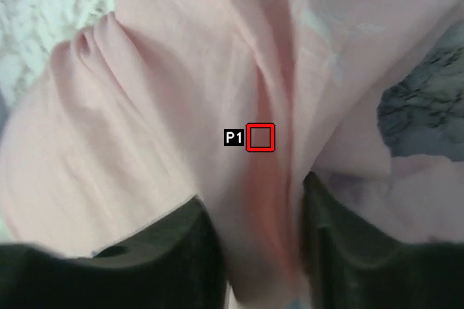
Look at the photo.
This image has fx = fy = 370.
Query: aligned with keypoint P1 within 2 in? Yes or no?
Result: yes
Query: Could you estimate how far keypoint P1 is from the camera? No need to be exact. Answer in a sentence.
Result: The distance from the camera to keypoint P1 comes out to 5 in.
